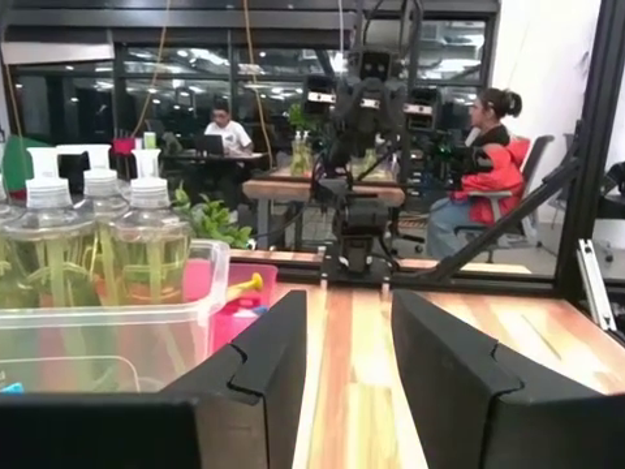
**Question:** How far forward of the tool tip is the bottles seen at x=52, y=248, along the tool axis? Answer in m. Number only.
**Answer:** 0.172

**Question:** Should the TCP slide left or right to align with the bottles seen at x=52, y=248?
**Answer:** left

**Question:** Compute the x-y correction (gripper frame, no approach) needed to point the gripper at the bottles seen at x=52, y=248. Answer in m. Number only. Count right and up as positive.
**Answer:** [-0.191, -0.050]

